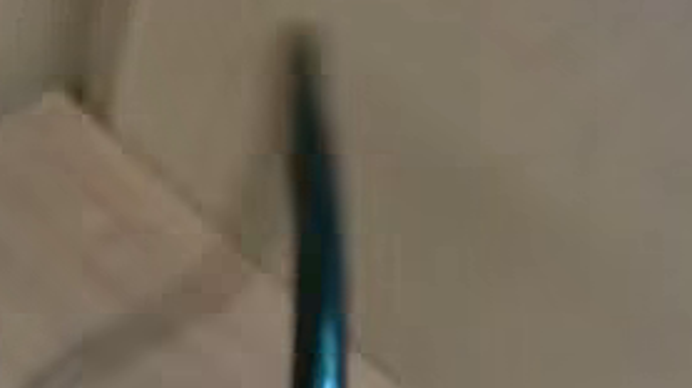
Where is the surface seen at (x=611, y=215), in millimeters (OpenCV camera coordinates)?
(141, 12, 435)

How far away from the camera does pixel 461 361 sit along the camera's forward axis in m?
0.55

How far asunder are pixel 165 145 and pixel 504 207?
0.910ft

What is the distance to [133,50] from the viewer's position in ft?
1.94

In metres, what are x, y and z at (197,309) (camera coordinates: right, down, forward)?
(-0.107, 0.083, 0.574)

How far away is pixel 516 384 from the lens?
0.53m

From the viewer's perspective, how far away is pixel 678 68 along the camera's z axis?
1.247 feet

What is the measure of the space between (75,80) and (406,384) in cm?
35.3

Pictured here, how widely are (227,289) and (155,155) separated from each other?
125 millimetres

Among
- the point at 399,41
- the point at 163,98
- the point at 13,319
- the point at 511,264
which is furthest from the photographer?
the point at 163,98

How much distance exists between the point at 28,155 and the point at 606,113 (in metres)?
0.41

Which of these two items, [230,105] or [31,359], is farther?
[230,105]

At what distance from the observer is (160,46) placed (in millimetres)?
571

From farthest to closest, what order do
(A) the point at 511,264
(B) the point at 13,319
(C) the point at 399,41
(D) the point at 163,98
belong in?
(D) the point at 163,98 → (B) the point at 13,319 → (A) the point at 511,264 → (C) the point at 399,41

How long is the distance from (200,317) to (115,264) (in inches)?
2.80

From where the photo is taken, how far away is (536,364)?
51.5 cm

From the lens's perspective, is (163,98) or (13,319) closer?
(13,319)

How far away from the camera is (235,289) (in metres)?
0.59

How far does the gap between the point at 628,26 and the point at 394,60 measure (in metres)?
0.13

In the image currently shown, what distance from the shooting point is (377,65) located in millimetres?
475

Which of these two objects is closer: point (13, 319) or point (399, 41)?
point (399, 41)

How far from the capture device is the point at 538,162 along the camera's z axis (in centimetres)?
44.5

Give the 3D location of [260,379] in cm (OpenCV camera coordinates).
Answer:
(-6.1, 13.0, 55.7)
